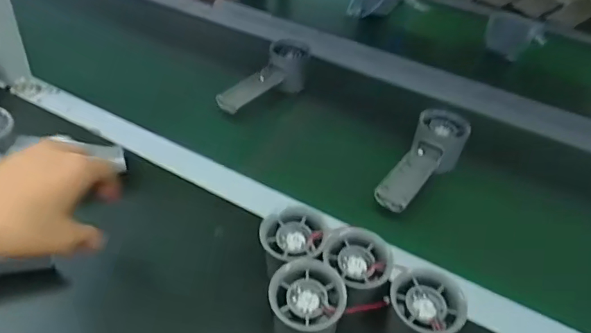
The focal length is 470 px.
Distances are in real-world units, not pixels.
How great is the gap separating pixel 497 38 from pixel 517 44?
0.036m

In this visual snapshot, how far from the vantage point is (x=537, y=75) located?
88.6cm

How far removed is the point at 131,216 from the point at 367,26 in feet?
2.091

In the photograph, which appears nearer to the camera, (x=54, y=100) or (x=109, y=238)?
(x=109, y=238)

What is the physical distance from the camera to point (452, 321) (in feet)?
1.140

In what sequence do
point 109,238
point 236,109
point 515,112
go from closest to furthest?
point 109,238
point 236,109
point 515,112

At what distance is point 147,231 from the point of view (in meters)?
0.476

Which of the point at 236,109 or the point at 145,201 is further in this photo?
the point at 236,109

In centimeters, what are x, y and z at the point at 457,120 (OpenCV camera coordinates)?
(18.6, -5.3, 54.3)

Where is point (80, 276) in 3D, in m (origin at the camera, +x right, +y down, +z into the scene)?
(-0.199, 0.101, 0.436)

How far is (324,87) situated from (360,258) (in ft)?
1.205

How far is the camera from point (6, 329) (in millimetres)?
386

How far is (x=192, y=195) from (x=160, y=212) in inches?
1.44

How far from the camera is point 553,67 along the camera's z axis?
867mm

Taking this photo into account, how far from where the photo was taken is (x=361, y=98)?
0.689 metres

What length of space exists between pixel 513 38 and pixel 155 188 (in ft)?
2.092

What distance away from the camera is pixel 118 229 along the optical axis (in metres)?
0.467

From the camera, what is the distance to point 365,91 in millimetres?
686

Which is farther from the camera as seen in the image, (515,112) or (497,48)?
(497,48)

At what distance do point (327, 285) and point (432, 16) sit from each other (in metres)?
0.765

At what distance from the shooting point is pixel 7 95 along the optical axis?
22.48 inches

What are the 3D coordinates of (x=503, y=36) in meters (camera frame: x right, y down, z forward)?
(0.347, -0.217, 0.789)

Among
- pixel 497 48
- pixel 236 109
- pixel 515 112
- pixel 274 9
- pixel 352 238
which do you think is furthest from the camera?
pixel 274 9
